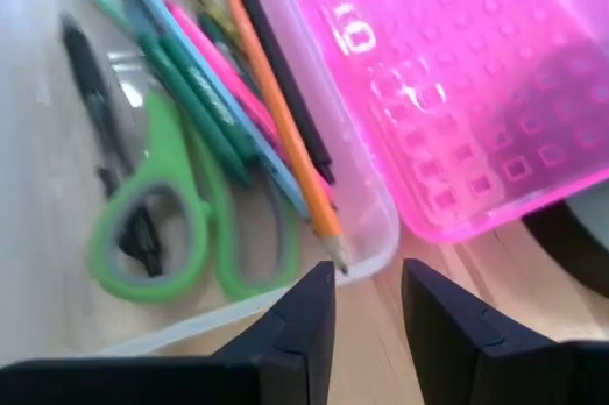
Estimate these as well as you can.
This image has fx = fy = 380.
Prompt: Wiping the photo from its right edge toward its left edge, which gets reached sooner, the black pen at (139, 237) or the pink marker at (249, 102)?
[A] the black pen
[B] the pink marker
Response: B

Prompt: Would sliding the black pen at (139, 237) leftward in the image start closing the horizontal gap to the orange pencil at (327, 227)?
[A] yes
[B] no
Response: B

